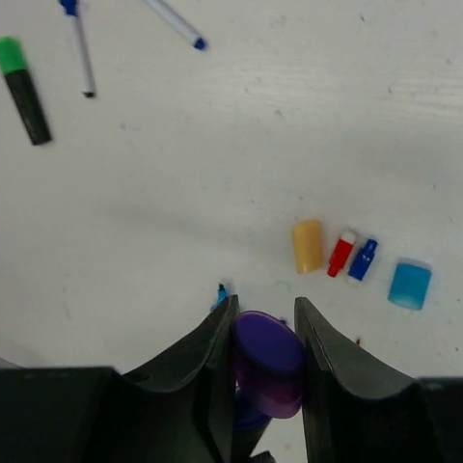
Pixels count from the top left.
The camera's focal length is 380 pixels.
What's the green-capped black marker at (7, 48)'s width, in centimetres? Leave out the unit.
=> 2.2
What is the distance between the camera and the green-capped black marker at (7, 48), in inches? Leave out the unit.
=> 14.7
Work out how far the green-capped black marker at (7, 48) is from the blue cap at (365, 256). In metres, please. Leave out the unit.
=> 0.400
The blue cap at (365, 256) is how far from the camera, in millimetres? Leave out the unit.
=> 296
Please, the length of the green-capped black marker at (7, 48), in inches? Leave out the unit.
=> 4.3
